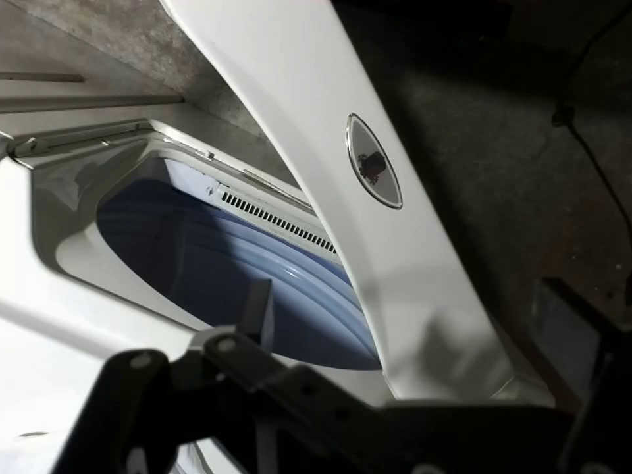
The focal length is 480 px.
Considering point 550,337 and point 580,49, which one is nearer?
point 550,337

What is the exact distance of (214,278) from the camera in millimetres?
1017

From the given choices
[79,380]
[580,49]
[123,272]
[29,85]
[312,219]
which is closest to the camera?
[79,380]

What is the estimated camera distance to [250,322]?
0.128 m

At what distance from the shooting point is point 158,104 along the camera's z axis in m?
0.984

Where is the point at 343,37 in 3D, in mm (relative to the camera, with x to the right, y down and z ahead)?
(23, -165, 402)

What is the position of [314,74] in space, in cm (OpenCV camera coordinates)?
(-0.1, -13.2, 39.2)

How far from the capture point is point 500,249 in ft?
4.393

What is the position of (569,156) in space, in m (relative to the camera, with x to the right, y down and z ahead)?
(0.648, -0.206, 1.243)

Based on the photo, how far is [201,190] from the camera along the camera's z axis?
833mm

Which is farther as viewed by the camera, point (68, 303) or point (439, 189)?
point (439, 189)

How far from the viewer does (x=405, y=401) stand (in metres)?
0.442

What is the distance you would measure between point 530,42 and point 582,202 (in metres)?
0.434

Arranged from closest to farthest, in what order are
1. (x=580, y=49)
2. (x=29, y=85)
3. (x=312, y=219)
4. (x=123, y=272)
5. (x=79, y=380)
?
(x=79, y=380) < (x=123, y=272) < (x=29, y=85) < (x=312, y=219) < (x=580, y=49)

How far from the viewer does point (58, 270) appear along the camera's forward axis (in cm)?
45.7

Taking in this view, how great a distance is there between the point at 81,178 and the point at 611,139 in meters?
1.219

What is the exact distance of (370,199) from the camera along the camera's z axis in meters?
0.425

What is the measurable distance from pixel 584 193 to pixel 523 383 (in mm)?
930

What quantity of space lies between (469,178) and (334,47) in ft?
3.178

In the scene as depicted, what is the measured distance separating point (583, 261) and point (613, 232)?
104mm

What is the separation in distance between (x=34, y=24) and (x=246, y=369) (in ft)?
3.866

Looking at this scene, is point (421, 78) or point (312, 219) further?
point (421, 78)

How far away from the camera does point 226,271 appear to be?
1.015 m
